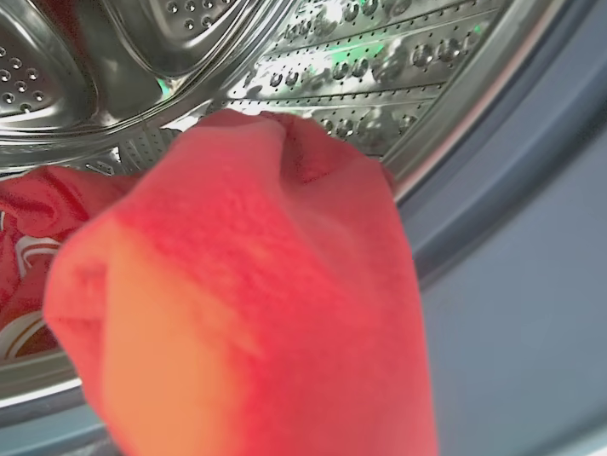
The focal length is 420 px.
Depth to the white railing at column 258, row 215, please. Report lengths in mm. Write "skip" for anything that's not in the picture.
skip
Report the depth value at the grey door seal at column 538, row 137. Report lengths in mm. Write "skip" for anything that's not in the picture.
About 137 mm
